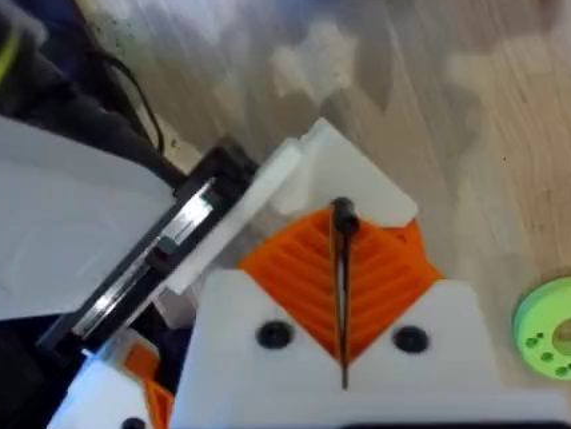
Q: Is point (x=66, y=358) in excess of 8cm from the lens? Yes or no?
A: Yes.
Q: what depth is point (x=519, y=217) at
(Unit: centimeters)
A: That's 34.9cm.
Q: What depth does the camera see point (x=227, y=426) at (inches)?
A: 4.4in or so.
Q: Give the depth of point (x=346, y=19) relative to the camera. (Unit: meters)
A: About 0.319m.
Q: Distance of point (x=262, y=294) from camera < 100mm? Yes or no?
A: No.
